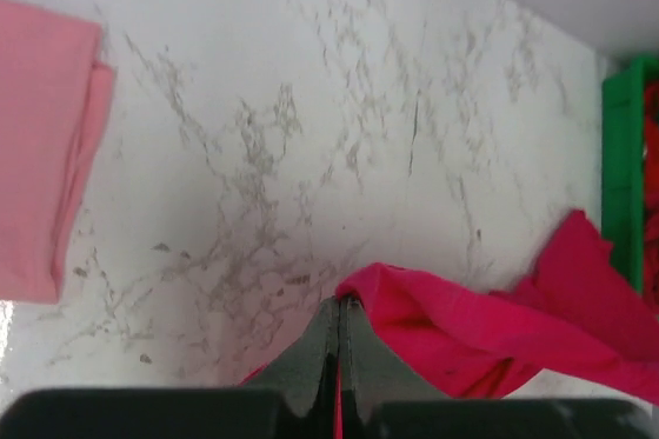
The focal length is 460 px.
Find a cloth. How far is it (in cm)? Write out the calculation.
Position in the image: (35, 88)
Edges: (37, 8), (37, 300)
Apparent size = 300 - 8 = 292 px
True size ≈ 21.0 cm
Distance from the camera = focal length * true size / apparent size = 460 * 21.0 / 292 = 33.1 cm
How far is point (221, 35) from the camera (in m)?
0.41
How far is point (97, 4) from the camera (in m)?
0.36
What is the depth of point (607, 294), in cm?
56.2
